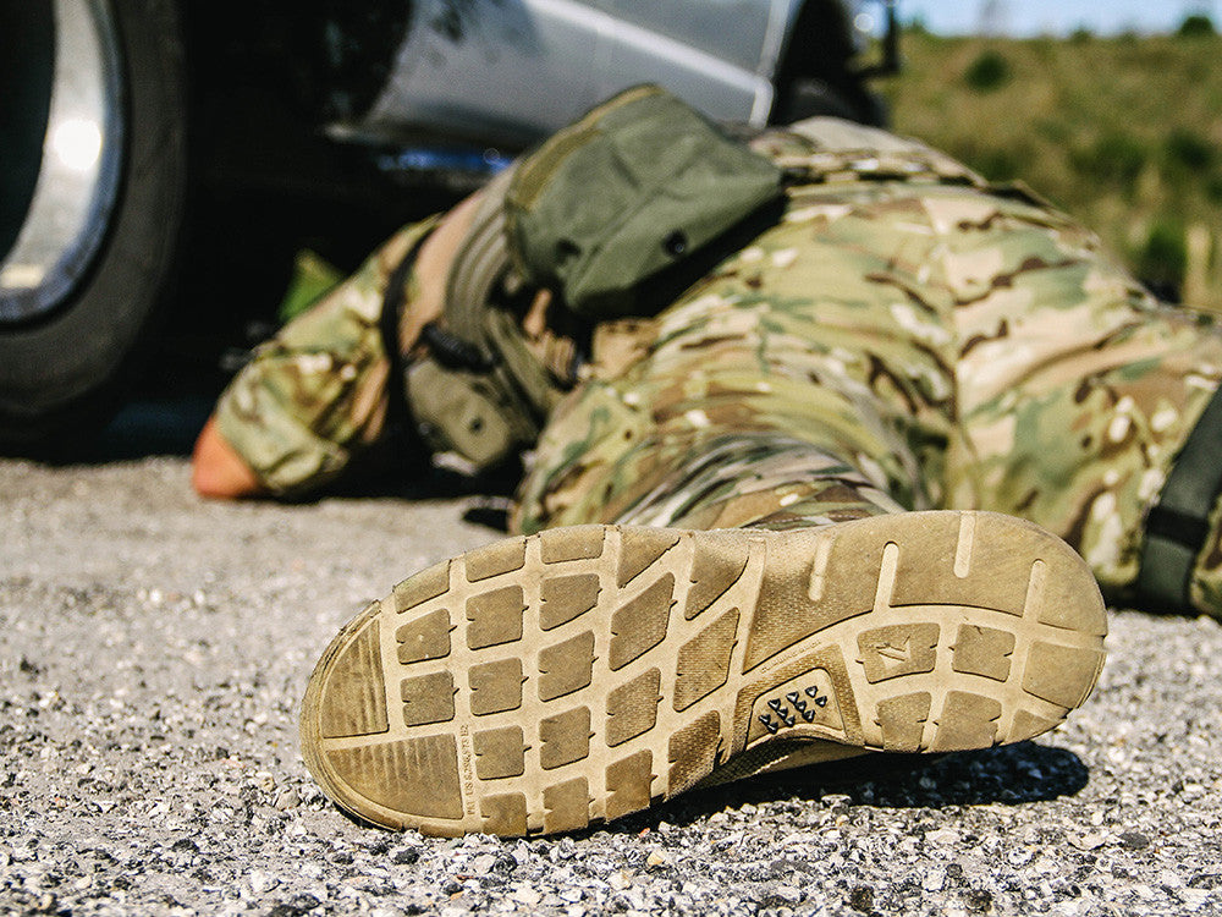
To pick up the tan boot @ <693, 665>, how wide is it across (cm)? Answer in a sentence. A grasp on the tan boot @ <693, 665> requires a jaw opening of about 9.1 cm.
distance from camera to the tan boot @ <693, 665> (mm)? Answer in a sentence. From the lens, the tan boot @ <693, 665> is about 696 mm away.
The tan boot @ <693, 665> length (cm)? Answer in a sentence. The physical length of the tan boot @ <693, 665> comes to roughly 30.0 cm.
